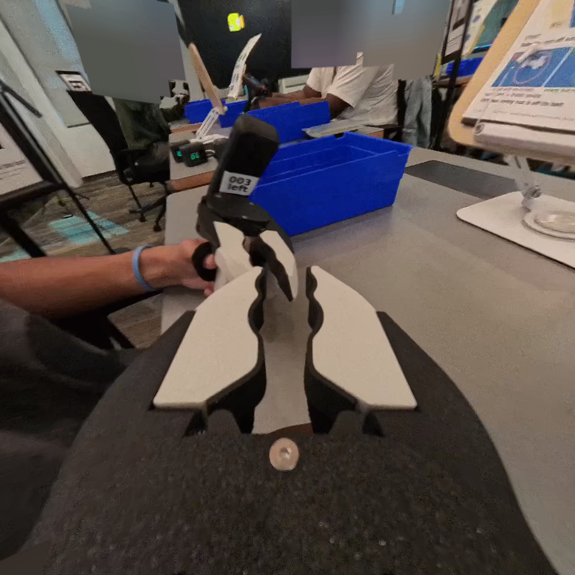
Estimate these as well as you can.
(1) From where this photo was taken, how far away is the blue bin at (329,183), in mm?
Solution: 391 mm
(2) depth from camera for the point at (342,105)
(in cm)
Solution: 112.5 cm
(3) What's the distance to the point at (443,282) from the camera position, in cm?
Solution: 30.4 cm
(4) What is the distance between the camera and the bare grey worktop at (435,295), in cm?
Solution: 28.8 cm
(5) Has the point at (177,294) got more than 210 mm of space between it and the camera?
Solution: yes
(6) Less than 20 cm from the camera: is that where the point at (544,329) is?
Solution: no
